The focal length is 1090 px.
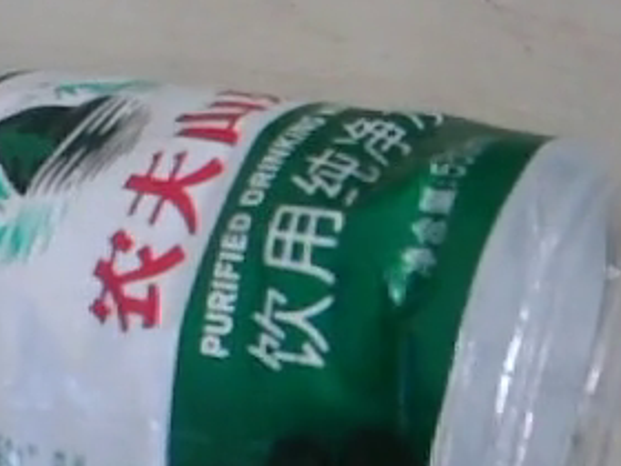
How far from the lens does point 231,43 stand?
0.185m

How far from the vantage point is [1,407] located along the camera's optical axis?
0.128 m

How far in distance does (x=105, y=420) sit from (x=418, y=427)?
0.035 m

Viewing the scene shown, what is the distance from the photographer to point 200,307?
11.6 cm

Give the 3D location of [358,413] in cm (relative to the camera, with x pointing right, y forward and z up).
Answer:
(0.5, 11.0, -1.8)

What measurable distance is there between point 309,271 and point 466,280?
1.6cm

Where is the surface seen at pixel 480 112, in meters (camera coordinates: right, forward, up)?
(0.025, 0.163, 0.018)

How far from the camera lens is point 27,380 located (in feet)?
0.413

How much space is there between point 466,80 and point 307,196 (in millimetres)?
56

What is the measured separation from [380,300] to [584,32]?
67mm

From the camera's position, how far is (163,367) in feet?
0.384

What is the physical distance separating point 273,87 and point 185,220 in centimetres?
6.3

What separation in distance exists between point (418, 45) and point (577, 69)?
2.6 centimetres

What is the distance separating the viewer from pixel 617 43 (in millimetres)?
155

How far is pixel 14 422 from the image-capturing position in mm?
127

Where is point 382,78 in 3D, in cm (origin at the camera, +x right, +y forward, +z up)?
(1.1, 17.1, 2.4)

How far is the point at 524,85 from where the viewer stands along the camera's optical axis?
0.525 ft

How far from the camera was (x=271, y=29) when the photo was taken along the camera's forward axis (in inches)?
7.14
